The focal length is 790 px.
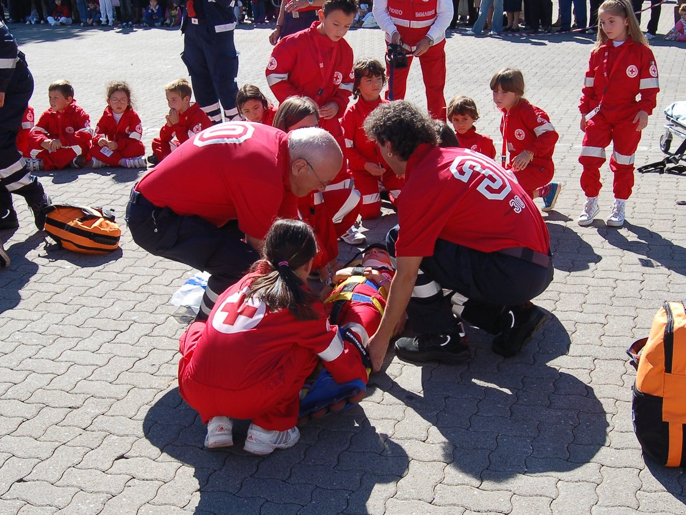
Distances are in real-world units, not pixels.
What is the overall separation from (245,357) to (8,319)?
87.1 inches

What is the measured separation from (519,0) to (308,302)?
13.2m

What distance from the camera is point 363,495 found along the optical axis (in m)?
3.23

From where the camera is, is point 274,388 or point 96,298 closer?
point 274,388

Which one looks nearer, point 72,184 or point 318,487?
point 318,487

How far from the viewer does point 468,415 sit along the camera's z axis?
3.74 meters

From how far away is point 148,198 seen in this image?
164 inches

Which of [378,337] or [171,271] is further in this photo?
[171,271]

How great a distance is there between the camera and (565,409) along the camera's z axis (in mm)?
3752

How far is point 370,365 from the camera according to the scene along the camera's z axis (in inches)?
152

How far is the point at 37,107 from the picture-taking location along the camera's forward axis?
1041 cm

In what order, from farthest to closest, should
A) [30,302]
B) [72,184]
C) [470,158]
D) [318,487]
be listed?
[72,184], [30,302], [470,158], [318,487]

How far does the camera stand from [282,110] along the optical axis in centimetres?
499

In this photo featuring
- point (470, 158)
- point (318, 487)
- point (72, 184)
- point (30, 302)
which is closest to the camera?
point (318, 487)

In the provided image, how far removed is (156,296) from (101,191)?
238 centimetres

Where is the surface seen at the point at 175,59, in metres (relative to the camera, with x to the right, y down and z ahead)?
(-2.95, -3.48, 13.83)

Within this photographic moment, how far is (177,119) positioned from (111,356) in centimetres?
362

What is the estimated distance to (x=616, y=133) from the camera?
19.0 feet

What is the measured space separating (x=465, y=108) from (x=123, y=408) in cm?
338

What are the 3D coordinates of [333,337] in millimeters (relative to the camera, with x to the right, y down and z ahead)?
(-43, 350, 3463)

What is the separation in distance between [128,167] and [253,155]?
425cm

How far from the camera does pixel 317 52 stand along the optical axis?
19.8 feet

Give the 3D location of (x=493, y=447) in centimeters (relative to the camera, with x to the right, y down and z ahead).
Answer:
(66, 83, 349)
